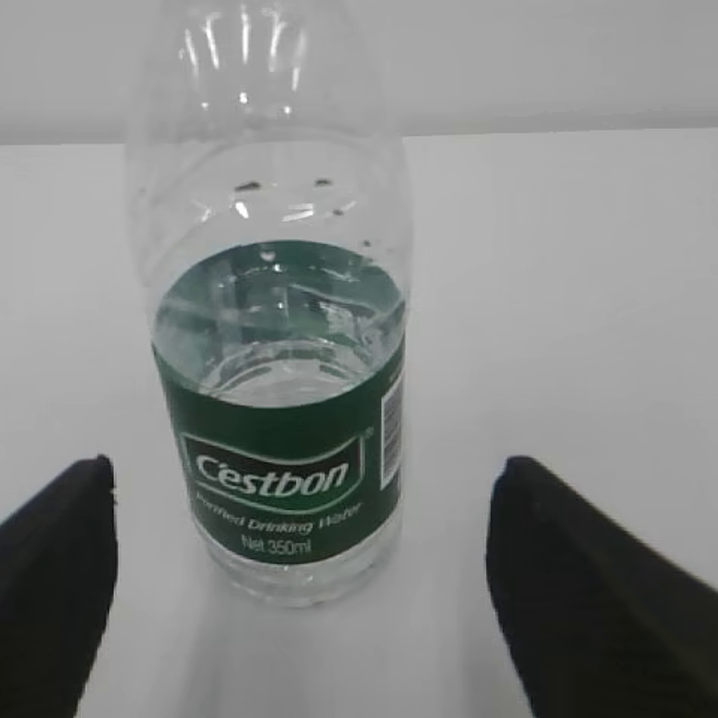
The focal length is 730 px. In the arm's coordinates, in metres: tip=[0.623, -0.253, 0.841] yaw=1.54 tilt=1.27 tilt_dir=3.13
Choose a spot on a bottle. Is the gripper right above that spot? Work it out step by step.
Bottle: pixel (302, 123)
Going straight down, the gripper lands at: (315, 697)
Gap right in the image: about 0.005 m
Gap up in the image: about 0.338 m
Image right, in the arm's axes = (cos(yaw), sin(yaw)) = (cos(1.54), sin(1.54)) = (0.031, 1.000)
Image up, in the arm's axes = (-sin(yaw), cos(yaw)) = (-1.000, 0.031)
Move = gap right * image right + gap up * image up = 0.005 * (0.031, 1.000) + 0.338 * (-1.000, 0.031) = (-0.338, 0.015) m
Target = tip + move = (0.623, -0.253) + (-0.338, 0.015) = (0.285, -0.238) m
Distance to move = sqrt((-0.338)^2 + 0.015^2) = 0.338 m
Lined up (within 0.02 m)? 0.338 >= 0.02, so no
